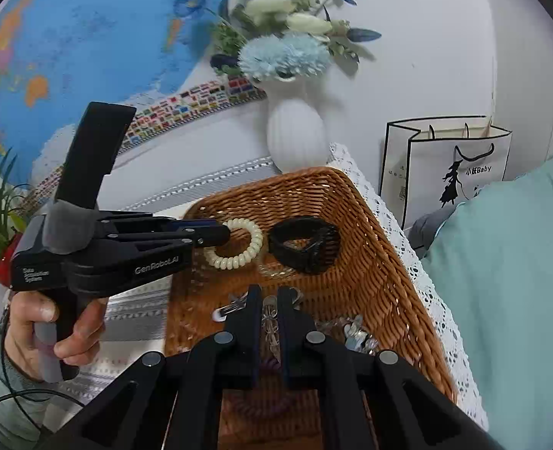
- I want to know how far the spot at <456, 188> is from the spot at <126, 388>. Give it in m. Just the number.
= 0.576
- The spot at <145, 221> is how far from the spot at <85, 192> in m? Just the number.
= 0.097
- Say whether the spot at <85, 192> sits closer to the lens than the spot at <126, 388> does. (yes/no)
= No
